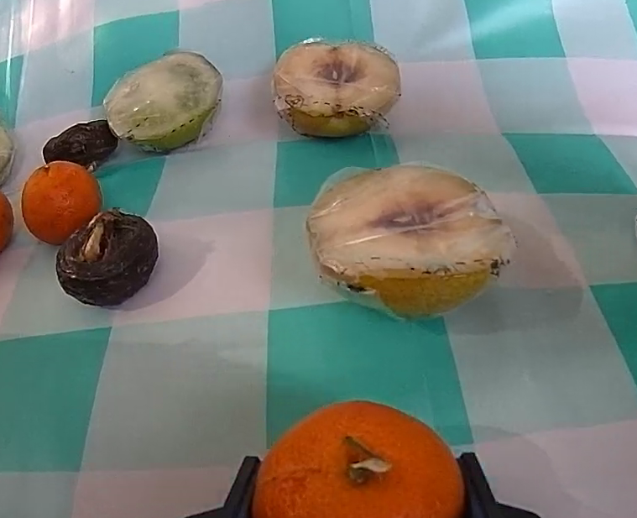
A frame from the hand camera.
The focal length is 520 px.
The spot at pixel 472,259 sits 14.0 cm from the camera.
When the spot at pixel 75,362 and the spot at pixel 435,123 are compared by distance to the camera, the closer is the spot at pixel 75,362.
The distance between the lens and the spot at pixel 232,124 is 27.0 cm.
